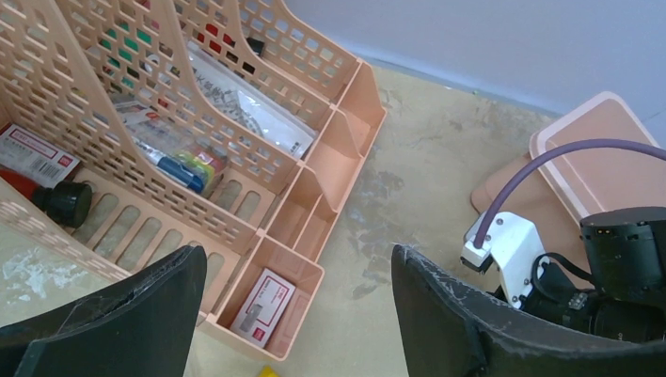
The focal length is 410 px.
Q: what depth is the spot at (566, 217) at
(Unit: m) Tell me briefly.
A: In camera coordinates, the spot at (566, 217) has a depth of 0.436 m.
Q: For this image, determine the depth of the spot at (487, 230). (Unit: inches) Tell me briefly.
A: The range from the camera to the spot at (487, 230) is 14.0 in.
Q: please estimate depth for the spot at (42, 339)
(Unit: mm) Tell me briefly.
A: Along the camera's viewing axis, the spot at (42, 339) is 62 mm out.
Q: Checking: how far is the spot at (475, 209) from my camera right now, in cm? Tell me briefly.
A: Looking through the camera, the spot at (475, 209) is about 55.9 cm away.
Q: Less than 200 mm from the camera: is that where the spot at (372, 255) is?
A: no
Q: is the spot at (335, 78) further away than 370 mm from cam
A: yes
